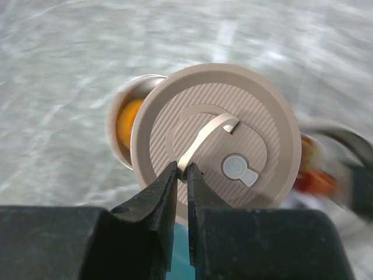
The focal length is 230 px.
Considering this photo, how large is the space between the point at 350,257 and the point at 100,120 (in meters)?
0.352

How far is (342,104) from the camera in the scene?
243 mm

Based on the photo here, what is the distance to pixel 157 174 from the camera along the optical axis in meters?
0.168

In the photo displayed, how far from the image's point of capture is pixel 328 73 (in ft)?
0.817

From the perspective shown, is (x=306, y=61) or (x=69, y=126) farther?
(x=69, y=126)

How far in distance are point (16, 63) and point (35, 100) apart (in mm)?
84

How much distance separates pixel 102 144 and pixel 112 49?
0.142 m

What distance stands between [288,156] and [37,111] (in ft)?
1.310

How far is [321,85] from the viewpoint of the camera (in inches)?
9.87

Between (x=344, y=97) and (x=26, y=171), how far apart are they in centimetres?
47.3

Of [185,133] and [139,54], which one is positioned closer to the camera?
[185,133]

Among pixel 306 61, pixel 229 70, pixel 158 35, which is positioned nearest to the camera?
pixel 229 70

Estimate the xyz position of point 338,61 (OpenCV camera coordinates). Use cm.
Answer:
(16.1, -8.5, 24.6)

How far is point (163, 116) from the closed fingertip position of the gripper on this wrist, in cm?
3.9

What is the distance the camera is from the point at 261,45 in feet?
0.895

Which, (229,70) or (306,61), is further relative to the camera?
(306,61)

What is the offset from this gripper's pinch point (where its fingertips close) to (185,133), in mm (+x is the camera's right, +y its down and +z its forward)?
(2, -22, 8)

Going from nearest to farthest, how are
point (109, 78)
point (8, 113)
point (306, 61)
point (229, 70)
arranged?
point (229, 70)
point (306, 61)
point (109, 78)
point (8, 113)

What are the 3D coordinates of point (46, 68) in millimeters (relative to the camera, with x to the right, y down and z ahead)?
(-242, -117, 378)

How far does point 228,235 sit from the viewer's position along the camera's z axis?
31 millimetres

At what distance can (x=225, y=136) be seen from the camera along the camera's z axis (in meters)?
0.150

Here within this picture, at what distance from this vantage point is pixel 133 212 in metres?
0.071

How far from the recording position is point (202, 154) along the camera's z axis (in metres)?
0.153

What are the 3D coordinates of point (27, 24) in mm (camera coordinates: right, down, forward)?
(-288, -201, 398)

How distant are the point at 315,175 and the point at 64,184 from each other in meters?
0.346

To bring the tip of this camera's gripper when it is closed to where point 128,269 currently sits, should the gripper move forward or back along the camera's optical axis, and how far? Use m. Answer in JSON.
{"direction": "back", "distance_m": 0.101}

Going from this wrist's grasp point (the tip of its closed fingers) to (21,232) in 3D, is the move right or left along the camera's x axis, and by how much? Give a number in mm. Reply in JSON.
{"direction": "left", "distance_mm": 18}
